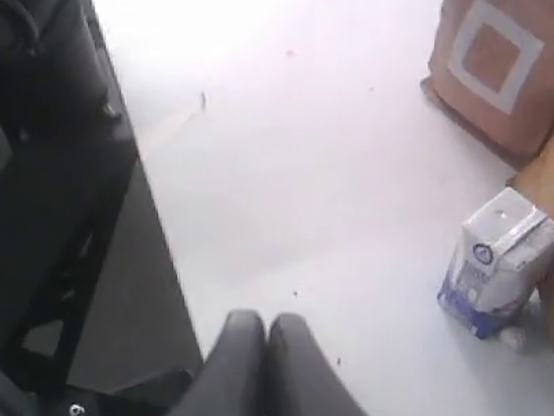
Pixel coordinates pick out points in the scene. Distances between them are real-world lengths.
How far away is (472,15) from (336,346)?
273 millimetres

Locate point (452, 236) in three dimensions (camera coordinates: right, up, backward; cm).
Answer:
(13.5, -2.2, -52.3)

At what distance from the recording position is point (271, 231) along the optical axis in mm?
535

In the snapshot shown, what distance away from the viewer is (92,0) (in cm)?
72.1

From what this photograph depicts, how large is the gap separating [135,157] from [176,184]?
0.053 metres

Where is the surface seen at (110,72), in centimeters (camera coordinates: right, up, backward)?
(-16.0, 13.1, -64.7)

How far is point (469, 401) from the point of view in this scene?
450 millimetres

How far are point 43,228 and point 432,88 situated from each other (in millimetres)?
358

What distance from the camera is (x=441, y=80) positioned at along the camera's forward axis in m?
0.589

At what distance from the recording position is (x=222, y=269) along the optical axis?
51.7cm

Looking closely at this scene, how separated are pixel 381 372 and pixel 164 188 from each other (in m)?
0.231

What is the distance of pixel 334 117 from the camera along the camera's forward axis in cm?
59.9

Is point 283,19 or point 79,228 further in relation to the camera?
point 283,19

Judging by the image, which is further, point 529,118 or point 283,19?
point 283,19

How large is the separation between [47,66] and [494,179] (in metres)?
0.371

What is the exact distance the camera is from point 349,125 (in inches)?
23.33

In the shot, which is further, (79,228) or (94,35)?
(94,35)

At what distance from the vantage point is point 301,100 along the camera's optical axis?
0.613 m

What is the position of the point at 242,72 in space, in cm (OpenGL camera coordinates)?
(-3.3, 12.9, -63.8)

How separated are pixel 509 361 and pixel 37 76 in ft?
1.363

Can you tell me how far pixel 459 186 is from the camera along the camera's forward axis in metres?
0.549
